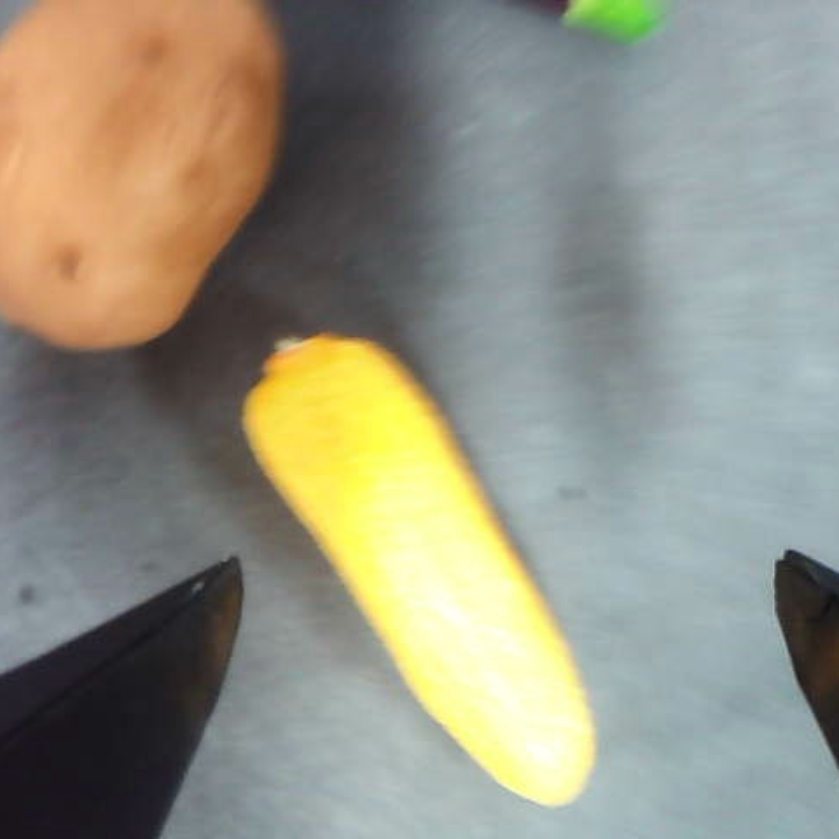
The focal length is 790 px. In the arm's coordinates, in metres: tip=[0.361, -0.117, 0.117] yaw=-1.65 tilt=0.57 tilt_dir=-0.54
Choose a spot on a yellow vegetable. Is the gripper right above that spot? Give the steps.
Yellow vegetable: pixel (355, 446)
Spot straight below the gripper: (439, 568)
Gap right in the image ~ -0.021 m
Gap up in the image ~ 0.029 m
Image right, in the arm's axes = (cos(yaw), sin(yaw)) = (cos(-1.65), sin(-1.65)) = (-0.079, -0.997)
Image up, in the arm's axes = (-sin(yaw), cos(yaw)) = (0.997, -0.079)
Move = gap right * image right + gap up * image up = -0.021 * (-0.079, -0.997) + 0.029 * (0.997, -0.079) = (0.031, 0.019) m
New position = tip + move = (0.361, -0.117) + (0.031, 0.019) = (0.392, -0.098) m
Distance to move = sqrt(0.031**2 + 0.019**2) = 0.036 m
Lined up (within 0.02 m)? 0.036 >= 0.02, so no
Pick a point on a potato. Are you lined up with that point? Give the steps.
Potato: pixel (116, 131)
Spot straight below the gripper: (439, 568)
Gap right in the image ~ -0.074 m
Gap up in the image ~ 0.094 m
Image right, in the arm's axes = (cos(yaw), sin(yaw)) = (cos(-1.65), sin(-1.65)) = (-0.079, -0.997)
Image up, in the arm's axes = (-sin(yaw), cos(yaw)) = (0.997, -0.079)
Move = gap right * image right + gap up * image up = -0.074 * (-0.079, -0.997) + 0.094 * (0.997, -0.079) = (0.100, 0.066) m
New position = tip + move = (0.361, -0.117) + (0.100, 0.066) = (0.461, -0.051) m
Distance to move = sqrt(0.100**2 + 0.066**2) = 0.120 m
Lined up (within 0.02 m)? 0.120 >= 0.02, so no
